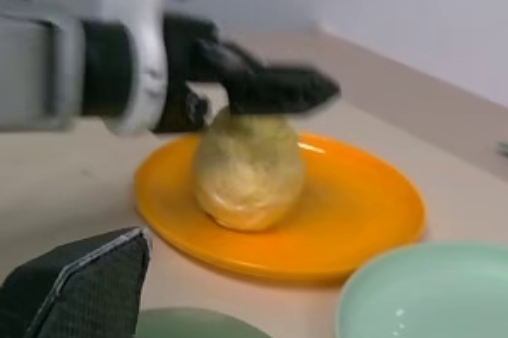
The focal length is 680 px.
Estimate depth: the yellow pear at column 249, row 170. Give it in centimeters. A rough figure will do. About 41 cm
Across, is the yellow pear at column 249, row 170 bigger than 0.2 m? No
